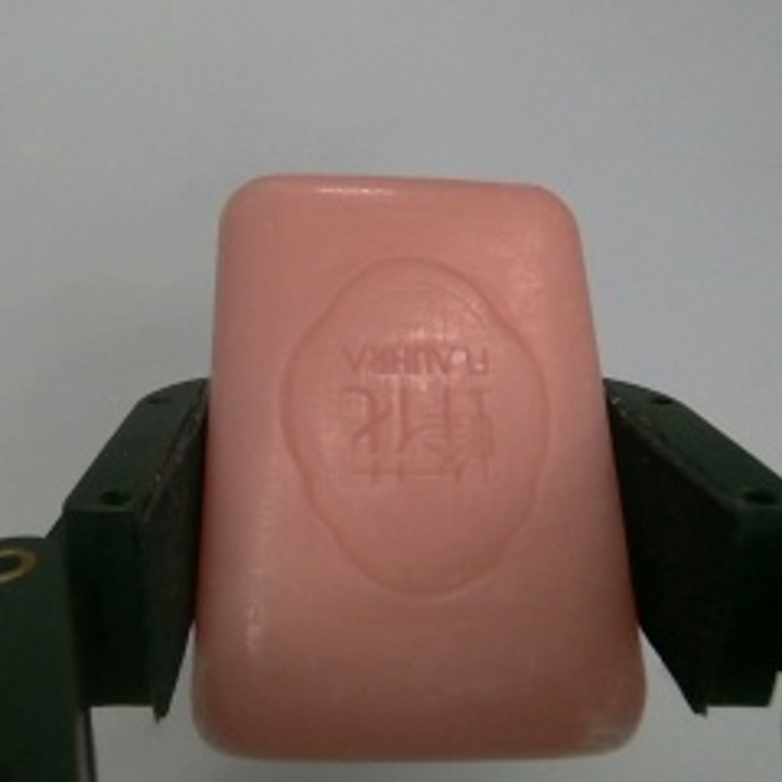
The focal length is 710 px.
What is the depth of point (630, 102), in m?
0.269
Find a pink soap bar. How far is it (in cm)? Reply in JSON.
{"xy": [418, 627], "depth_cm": 7.6}
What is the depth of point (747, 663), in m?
0.071
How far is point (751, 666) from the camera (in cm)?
7.1
